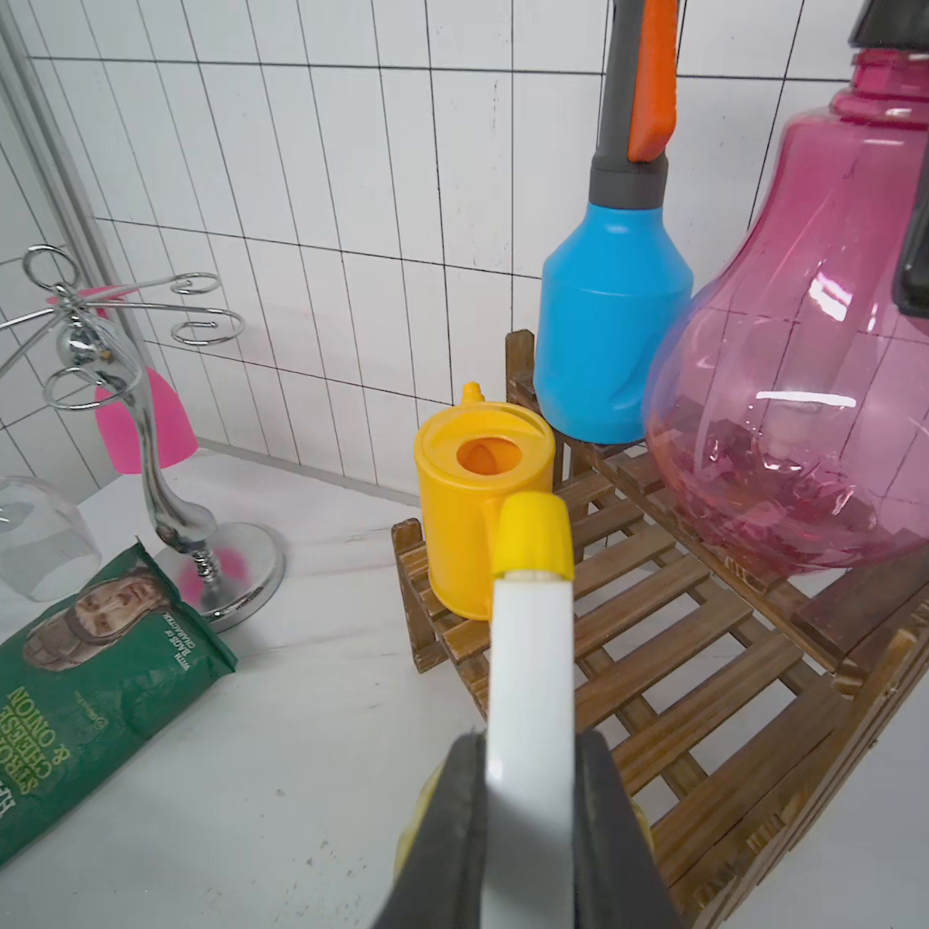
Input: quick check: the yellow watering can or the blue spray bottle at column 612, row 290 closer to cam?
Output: blue spray bottle
